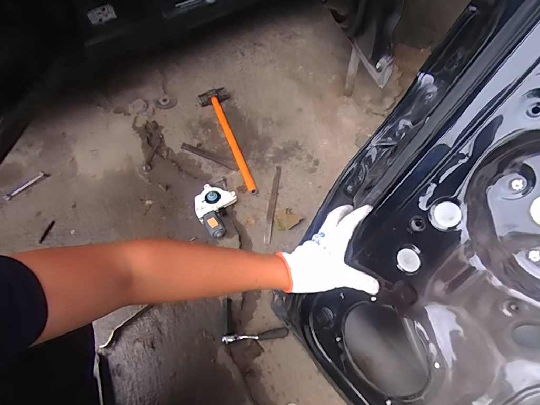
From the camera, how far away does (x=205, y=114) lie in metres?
1.052

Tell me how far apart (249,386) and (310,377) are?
0.130m

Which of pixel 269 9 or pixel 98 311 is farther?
pixel 269 9

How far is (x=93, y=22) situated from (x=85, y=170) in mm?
437

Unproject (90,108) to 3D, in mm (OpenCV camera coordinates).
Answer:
(-599, -314, 1037)

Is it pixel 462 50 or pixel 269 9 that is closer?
pixel 462 50

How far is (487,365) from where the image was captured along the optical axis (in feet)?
1.311

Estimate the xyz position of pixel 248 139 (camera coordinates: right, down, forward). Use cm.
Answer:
(-6.8, -20.0, 98.8)

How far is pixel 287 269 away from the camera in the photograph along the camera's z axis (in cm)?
45.3

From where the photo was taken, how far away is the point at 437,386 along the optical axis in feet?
1.380

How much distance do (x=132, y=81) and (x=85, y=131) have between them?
23.8 centimetres

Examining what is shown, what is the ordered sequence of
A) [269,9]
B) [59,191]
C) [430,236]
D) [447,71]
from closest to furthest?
[430,236] → [447,71] → [59,191] → [269,9]

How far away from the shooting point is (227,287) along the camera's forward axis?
430mm

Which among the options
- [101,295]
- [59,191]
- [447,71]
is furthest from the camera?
[59,191]

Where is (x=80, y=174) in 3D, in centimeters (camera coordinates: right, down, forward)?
(-58.5, -8.5, 95.9)

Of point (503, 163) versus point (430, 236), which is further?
point (430, 236)

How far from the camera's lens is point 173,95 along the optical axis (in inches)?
42.18

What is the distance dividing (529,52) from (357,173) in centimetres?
29.1

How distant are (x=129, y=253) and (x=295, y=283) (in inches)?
9.72

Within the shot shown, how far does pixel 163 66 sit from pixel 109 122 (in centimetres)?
26.3

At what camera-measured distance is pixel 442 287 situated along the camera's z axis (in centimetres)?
40.5

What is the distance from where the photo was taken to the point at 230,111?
1046 millimetres

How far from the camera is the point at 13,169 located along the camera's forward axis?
0.952 metres
